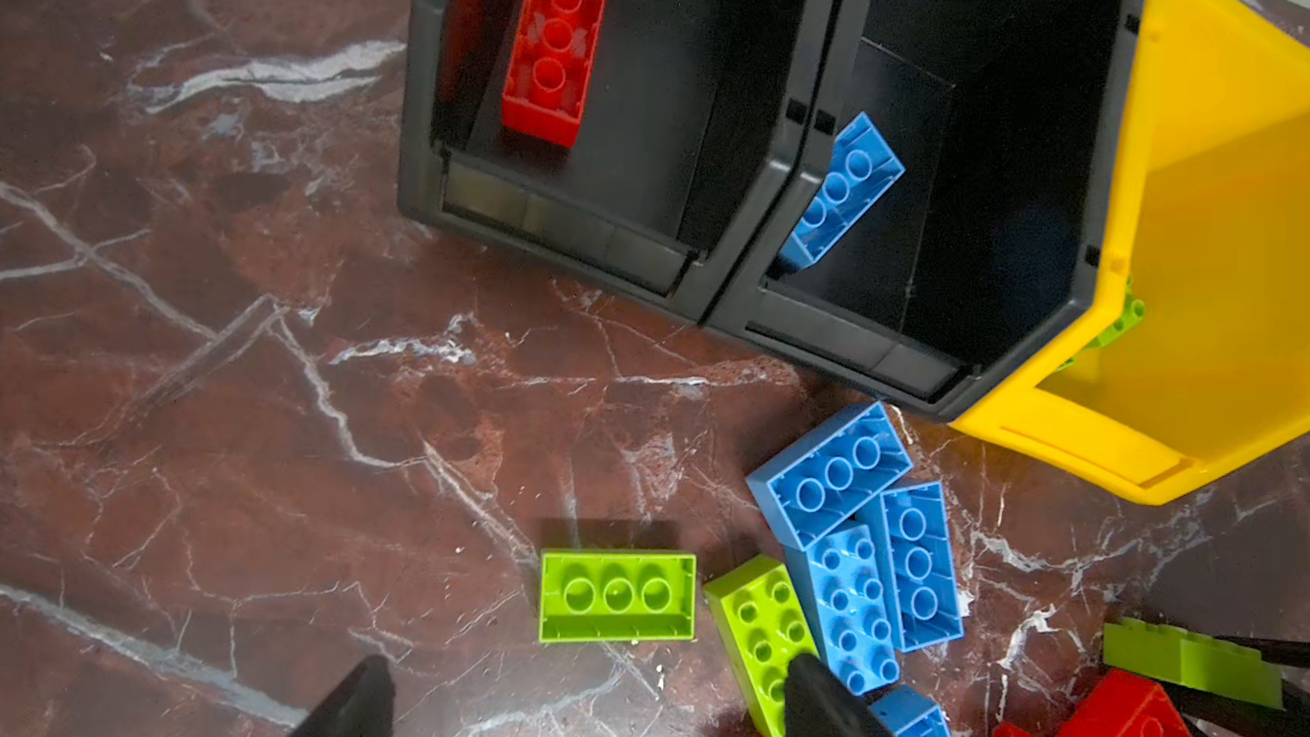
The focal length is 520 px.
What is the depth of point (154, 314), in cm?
19.5
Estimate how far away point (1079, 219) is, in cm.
18.5
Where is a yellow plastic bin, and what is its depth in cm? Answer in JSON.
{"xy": [1169, 406], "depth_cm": 24.2}
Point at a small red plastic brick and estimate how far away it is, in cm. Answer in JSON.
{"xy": [548, 74], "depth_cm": 20.8}
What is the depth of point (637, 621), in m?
0.215
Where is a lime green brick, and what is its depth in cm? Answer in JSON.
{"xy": [750, 597], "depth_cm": 21.4}
